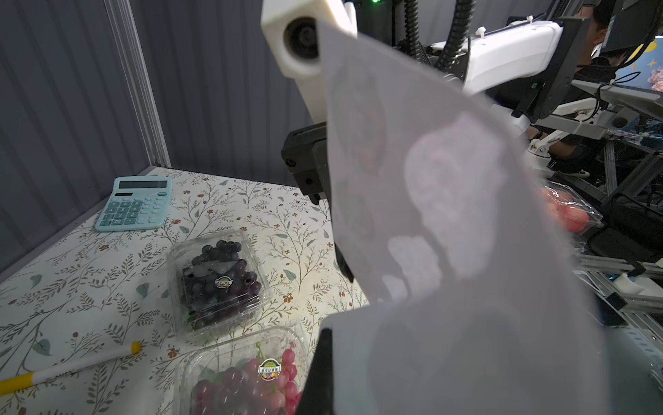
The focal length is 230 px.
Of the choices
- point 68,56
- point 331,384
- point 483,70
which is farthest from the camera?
point 68,56

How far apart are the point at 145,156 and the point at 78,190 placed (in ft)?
0.712

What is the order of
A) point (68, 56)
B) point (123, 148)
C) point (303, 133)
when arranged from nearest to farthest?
point (303, 133) < point (68, 56) < point (123, 148)

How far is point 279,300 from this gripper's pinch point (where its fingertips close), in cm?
36.7

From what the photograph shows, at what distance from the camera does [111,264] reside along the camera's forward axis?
0.432 meters

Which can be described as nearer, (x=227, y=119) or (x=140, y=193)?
(x=140, y=193)

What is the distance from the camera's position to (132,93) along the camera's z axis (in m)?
0.630

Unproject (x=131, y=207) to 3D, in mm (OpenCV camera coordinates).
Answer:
(-451, 1, 523)

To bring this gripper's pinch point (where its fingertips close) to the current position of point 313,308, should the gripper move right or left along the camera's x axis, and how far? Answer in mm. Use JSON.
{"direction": "left", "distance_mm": 34}

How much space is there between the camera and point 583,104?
2.124ft

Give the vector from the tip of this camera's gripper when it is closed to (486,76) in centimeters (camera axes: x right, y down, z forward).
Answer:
(18.3, -19.5, 17.9)

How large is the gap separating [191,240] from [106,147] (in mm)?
397

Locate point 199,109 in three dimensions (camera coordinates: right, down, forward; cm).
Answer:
(-38.3, -26.5, 67.7)

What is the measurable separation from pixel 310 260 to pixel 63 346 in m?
0.385

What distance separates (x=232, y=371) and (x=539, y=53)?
55.1 cm

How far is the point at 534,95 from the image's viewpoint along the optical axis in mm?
340

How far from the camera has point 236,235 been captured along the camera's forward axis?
1.469 feet

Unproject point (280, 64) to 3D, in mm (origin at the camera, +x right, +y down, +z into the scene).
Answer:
(-24, -62, 108)

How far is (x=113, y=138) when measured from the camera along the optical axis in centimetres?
59.3

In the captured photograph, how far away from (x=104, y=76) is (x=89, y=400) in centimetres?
62.1

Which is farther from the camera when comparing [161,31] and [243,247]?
[161,31]

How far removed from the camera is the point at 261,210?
2.041 ft

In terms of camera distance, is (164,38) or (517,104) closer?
(517,104)

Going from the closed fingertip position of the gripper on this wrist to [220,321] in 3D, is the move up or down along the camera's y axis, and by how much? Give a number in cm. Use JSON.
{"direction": "down", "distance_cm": 10.0}

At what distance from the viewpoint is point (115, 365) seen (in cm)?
31.6

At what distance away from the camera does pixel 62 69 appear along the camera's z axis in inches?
18.11

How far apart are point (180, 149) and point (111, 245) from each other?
1.236 ft
